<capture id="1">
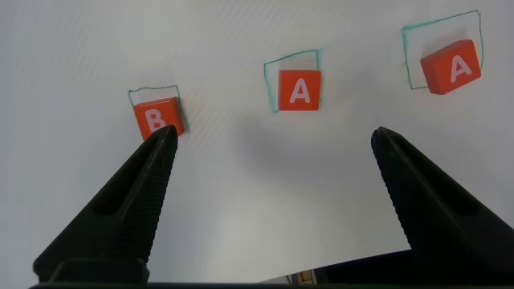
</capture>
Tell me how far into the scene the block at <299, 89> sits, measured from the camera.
0.191 m

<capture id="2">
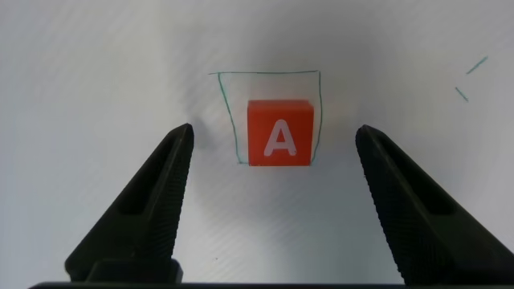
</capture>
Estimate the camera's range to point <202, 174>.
0.143 m

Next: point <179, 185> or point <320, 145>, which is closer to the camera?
point <179, 185>

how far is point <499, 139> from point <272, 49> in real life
0.127 m

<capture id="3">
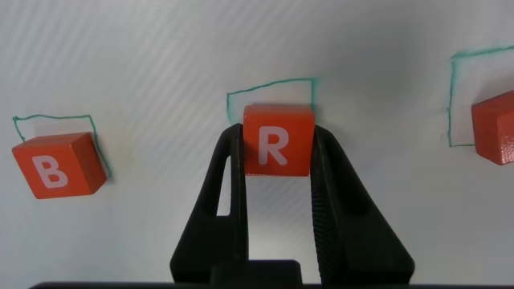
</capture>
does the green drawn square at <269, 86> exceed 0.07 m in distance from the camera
yes

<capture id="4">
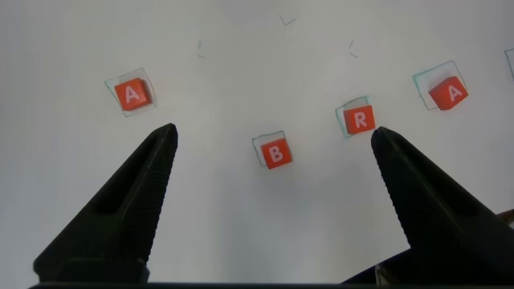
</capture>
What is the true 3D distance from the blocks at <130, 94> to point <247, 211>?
0.194 m

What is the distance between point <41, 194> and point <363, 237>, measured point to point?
0.402 m

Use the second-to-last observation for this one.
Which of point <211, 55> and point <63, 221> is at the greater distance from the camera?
point <63, 221>

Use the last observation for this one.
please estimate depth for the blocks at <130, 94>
0.297 m

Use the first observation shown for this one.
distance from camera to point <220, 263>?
0.255 m

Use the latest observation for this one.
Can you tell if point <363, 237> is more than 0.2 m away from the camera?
yes

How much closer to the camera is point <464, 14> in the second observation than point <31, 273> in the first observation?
0.145 m

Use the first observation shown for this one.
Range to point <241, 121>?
0.212 m

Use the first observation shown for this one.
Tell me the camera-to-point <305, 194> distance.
0.233 m

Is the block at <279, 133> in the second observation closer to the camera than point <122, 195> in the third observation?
yes

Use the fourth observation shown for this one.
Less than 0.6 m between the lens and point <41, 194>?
yes

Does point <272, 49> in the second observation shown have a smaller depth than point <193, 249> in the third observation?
no

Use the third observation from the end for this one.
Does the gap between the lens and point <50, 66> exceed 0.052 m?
yes

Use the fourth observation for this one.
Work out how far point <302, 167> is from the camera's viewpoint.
0.322 m

